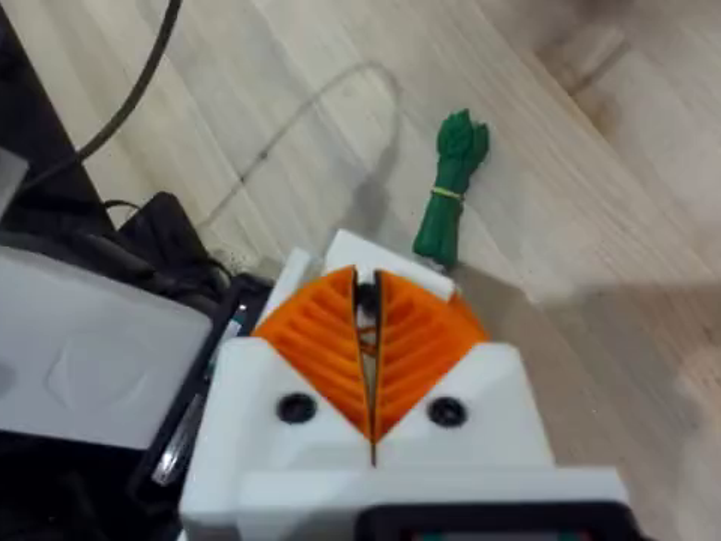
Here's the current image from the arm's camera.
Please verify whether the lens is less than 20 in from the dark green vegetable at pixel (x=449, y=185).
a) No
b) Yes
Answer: b
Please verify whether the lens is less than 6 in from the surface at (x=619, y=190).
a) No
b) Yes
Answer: a
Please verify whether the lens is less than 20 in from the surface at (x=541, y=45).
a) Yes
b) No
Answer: a
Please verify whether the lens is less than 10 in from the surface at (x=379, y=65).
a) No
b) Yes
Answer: a
